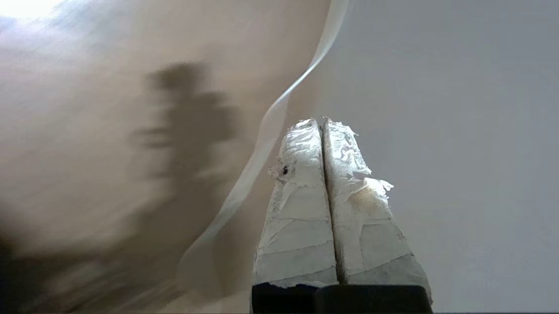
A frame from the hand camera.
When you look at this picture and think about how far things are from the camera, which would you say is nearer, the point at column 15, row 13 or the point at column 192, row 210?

the point at column 15, row 13

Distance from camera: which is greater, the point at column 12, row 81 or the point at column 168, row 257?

the point at column 168, row 257

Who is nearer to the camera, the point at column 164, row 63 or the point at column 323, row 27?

the point at column 164, row 63

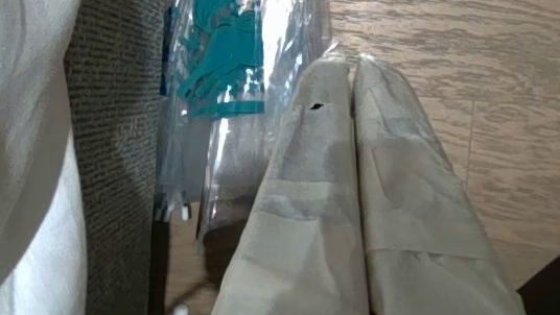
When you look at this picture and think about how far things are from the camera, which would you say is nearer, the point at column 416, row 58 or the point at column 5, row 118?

the point at column 5, row 118

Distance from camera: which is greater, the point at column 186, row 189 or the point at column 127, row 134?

the point at column 186, row 189

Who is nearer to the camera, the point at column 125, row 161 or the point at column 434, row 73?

the point at column 125, row 161

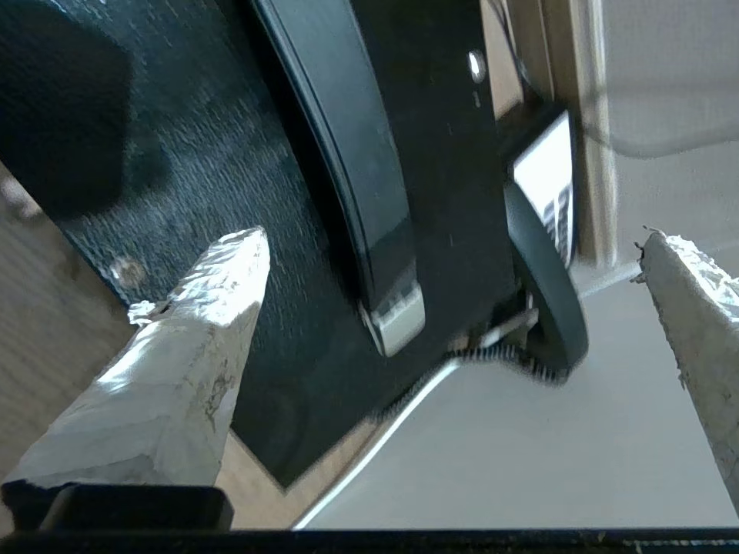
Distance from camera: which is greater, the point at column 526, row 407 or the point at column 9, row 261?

the point at column 526, row 407

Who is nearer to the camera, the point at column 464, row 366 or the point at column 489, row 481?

the point at column 489, row 481

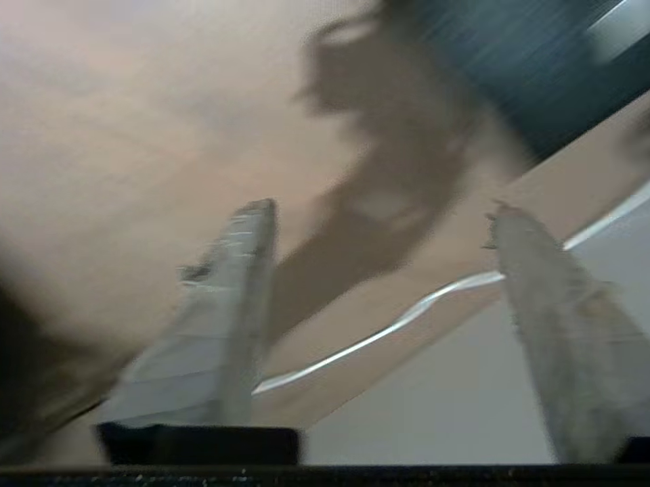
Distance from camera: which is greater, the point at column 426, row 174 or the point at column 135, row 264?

the point at column 135, row 264

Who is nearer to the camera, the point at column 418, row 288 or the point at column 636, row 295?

the point at column 636, row 295

